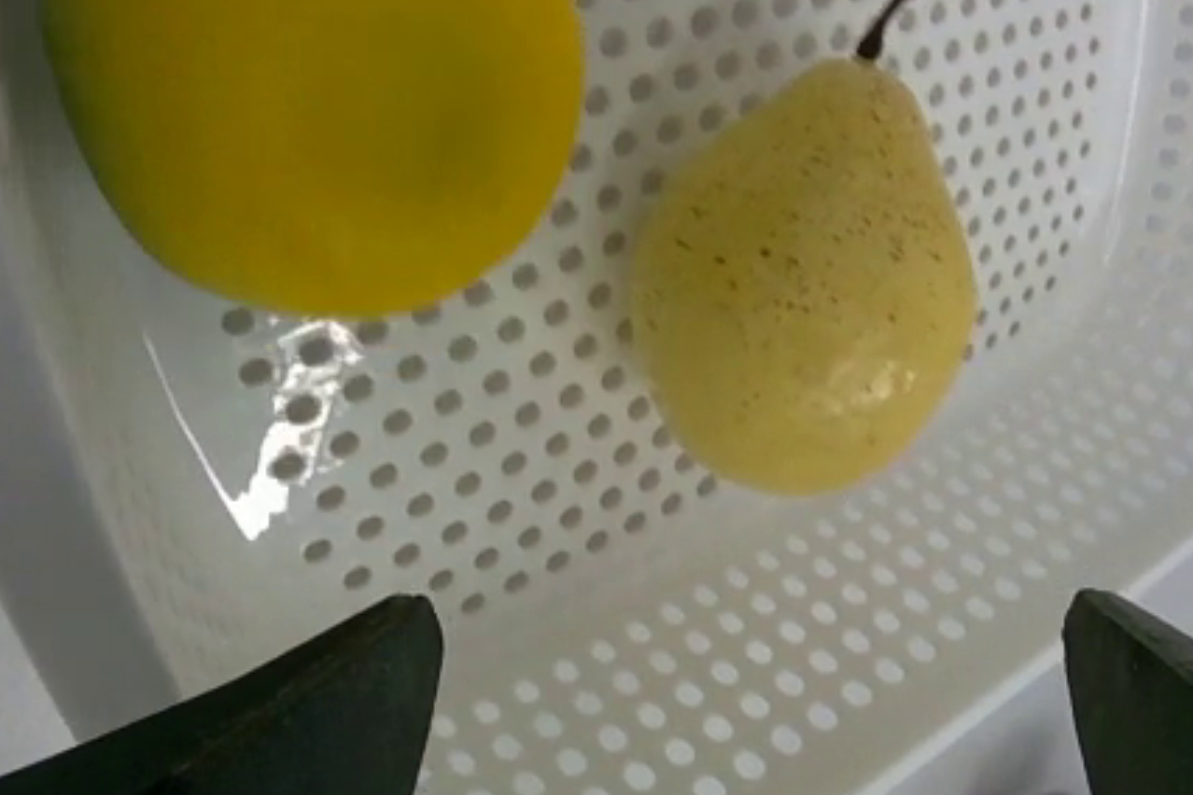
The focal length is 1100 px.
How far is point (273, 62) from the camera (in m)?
0.139
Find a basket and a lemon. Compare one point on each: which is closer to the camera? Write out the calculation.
Basket: pixel (1169, 60), depth: about 34.2 cm
Lemon: pixel (312, 23), depth: about 13.7 cm
Depths: 13.7 < 34.2
Closer to the camera: lemon
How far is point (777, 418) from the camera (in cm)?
21.6
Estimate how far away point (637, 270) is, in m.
0.228
